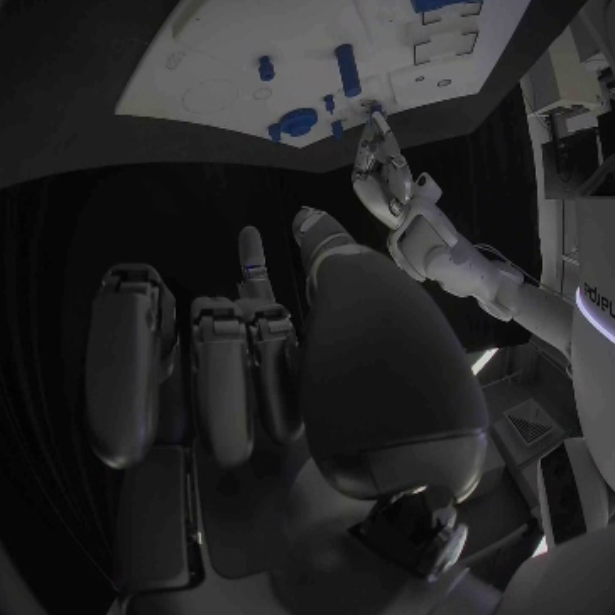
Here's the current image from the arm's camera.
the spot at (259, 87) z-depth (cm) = 20
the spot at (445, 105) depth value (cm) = 32
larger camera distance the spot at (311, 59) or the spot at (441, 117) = spot at (441, 117)
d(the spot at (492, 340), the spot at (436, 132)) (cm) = 123
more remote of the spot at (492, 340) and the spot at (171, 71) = spot at (492, 340)
